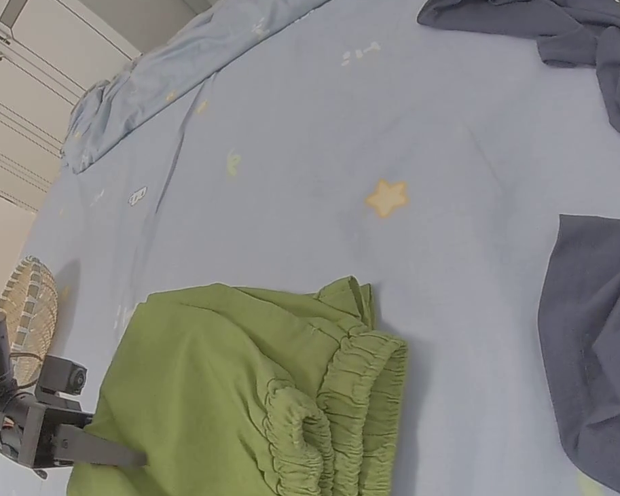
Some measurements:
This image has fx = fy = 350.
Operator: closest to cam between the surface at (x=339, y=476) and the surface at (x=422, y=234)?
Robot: surface at (x=339, y=476)
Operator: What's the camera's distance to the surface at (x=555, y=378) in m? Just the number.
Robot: 0.153
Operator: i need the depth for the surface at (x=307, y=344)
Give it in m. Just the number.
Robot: 0.208
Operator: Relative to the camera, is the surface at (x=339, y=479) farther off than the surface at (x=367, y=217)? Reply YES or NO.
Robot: NO
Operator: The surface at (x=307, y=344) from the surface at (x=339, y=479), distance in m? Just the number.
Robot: 0.082
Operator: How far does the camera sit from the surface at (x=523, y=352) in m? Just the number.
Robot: 0.174
